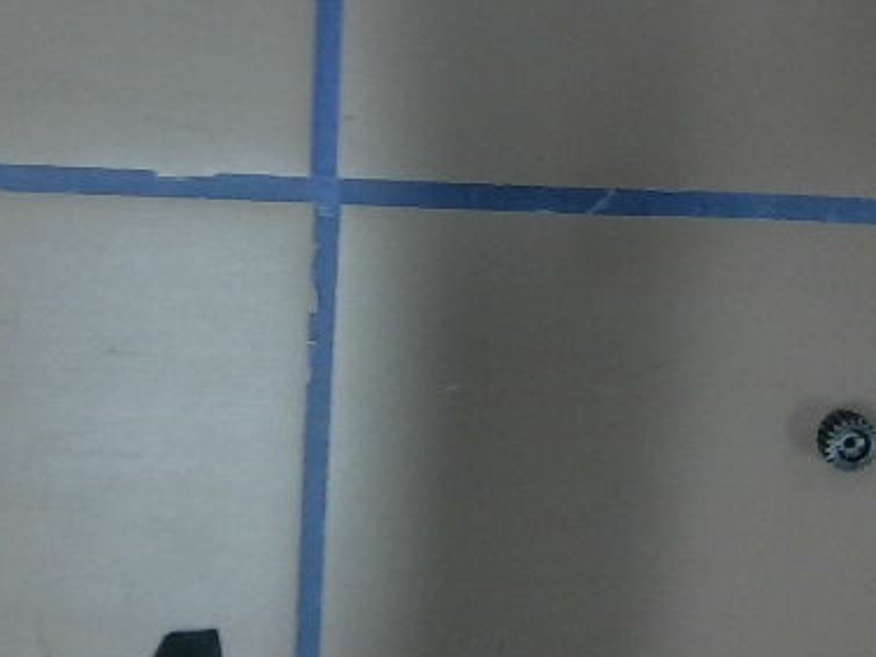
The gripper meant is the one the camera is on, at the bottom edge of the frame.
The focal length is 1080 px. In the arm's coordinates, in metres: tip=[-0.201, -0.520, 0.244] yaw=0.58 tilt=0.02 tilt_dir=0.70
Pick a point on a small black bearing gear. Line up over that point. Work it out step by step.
Small black bearing gear: at (844, 432)
Going straight down, the gripper lands at: (487, 338)
Error right in the image ~ 0.136 m
Error up in the image ~ -0.038 m
Image right, in the arm's axes = (cos(yaw), sin(yaw)) = (cos(0.58), sin(0.58)) = (0.836, 0.548)
Image up, in the arm's axes = (-sin(yaw), cos(yaw)) = (-0.548, 0.836)
Move = error right * image right + error up * image up = 0.136 * (0.836, 0.548) + (-0.038) * (-0.548, 0.836) = (0.135, 0.043) m
Goal = tip + move = (-0.201, -0.520) + (0.135, 0.043) = (-0.066, -0.477) m
Distance to move = sqrt(0.135**2 + 0.043**2) = 0.142 m
Lined up before the move (within 0.02 m)? 0.142 >= 0.02, so no
